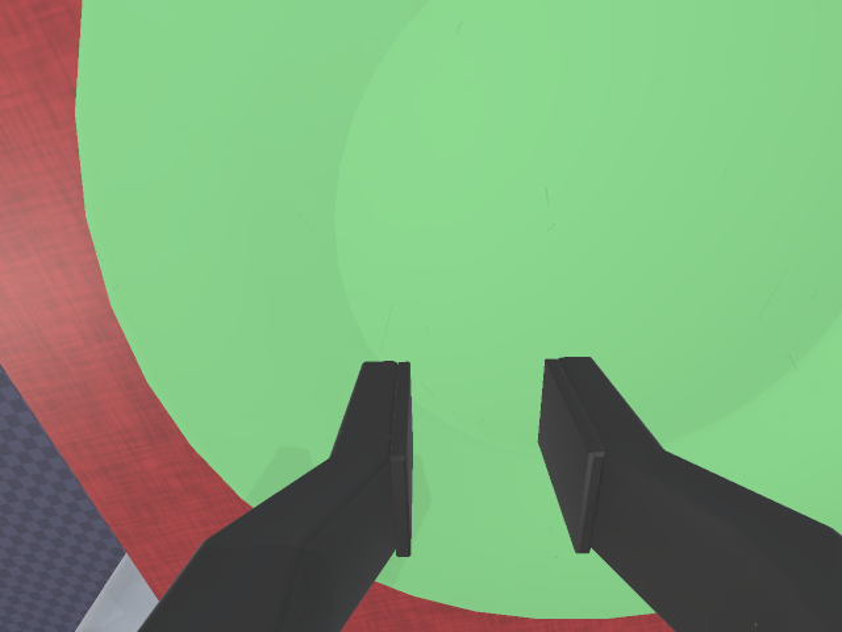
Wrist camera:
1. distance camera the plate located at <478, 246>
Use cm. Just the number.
13
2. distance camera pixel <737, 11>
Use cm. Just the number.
11
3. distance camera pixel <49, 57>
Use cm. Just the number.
12
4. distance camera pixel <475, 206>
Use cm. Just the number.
13
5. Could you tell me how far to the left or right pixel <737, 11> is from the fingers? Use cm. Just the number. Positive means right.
6
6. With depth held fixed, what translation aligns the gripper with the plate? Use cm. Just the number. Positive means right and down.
0, -2
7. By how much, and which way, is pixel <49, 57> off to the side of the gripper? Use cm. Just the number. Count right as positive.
-10
